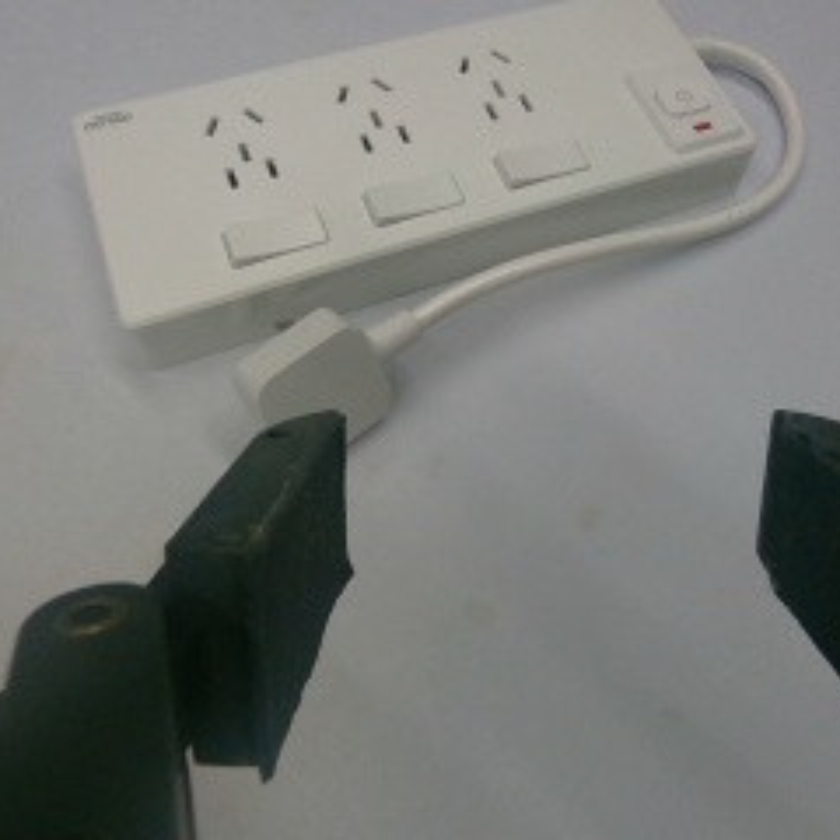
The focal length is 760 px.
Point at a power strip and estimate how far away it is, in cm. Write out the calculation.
Pixel: (330, 183)
Endpoints: (104, 243), (720, 95)
Span in pixels = √((720 − 104)² + (243 − 95)²) = 634 px
Physical span ≈ 20.7 cm
Distance = focal length × physical span ÷ span in pixels = 760 × 20.7 ÷ 634 = 24.8 cm
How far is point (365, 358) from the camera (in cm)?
21.3
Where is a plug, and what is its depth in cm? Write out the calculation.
Pixel: (313, 372)
Endpoints: (262, 425), (373, 346)
Span in pixels = √((373 − 262)² + (425 − 346)²) = 136 px
Physical span ≈ 3.7 cm
Distance = focal length × physical span ÷ span in pixels = 760 × 3.7 ÷ 136 = 20.7 cm
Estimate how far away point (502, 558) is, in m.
0.218
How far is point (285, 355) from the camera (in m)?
0.202
